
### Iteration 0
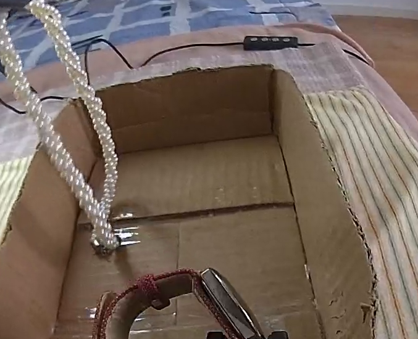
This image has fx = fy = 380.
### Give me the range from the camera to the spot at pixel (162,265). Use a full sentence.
The distance from the camera to the spot at pixel (162,265) is 21.9 centimetres.

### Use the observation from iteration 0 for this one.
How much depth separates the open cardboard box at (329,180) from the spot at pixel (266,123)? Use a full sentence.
How much farther the spot at pixel (266,123) is than the open cardboard box at (329,180) from the camera: 11.2 centimetres.

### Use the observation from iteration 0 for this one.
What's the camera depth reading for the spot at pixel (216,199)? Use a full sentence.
By my estimate, the spot at pixel (216,199) is 25.1 centimetres from the camera.


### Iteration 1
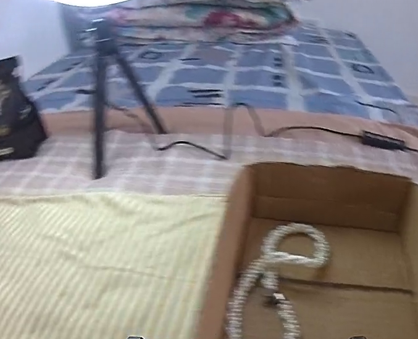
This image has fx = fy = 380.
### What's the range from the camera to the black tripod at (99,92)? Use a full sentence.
The picture puts the black tripod at (99,92) at a depth of 45.2 centimetres.

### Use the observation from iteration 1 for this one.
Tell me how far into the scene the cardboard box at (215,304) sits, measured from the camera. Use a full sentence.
Along the camera's viewing axis, the cardboard box at (215,304) is 23.1 centimetres out.

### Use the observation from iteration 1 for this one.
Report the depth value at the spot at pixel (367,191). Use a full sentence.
Looking through the camera, the spot at pixel (367,191) is about 32.6 centimetres away.

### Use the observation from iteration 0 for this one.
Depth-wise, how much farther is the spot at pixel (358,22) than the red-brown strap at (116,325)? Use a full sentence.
The additional distance from the camera to the spot at pixel (358,22), beyond the red-brown strap at (116,325), is 133.0 centimetres.

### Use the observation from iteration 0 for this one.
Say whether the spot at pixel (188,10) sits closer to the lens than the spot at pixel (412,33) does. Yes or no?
Yes

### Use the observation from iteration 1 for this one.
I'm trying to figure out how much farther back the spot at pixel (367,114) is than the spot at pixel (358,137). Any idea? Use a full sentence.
The camera's distance to the spot at pixel (367,114) is greater than its distance to the spot at pixel (358,137) by 11.4 centimetres.

